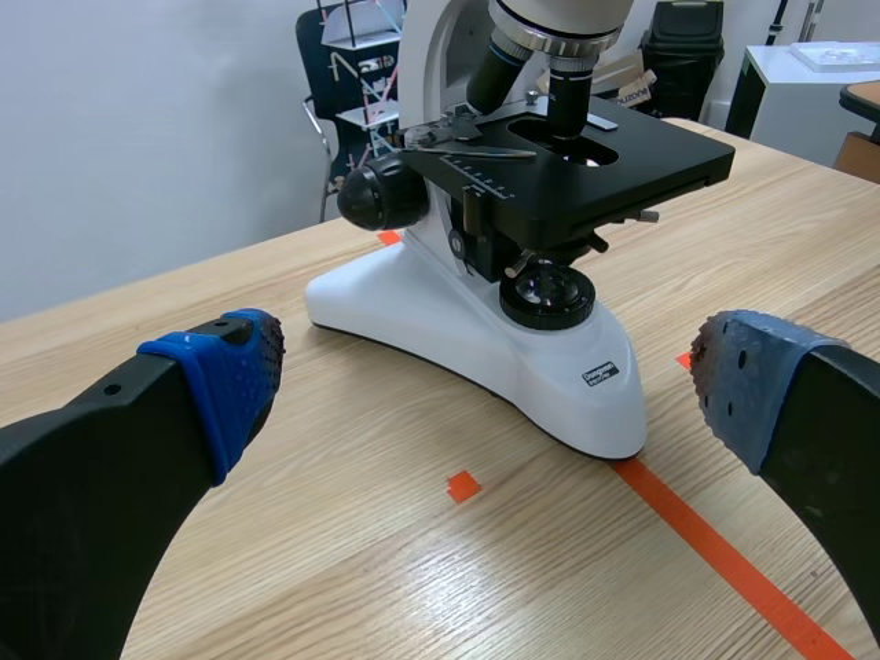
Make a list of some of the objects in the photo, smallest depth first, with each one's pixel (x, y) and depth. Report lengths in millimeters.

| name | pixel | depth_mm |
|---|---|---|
| white microscope | [506, 171] | 274 |
| orange tape | [789, 620] | 277 |
| orange tape | [464, 486] | 347 |
| black chair | [338, 77] | 1233 |
| black trash bin | [682, 46] | 2075 |

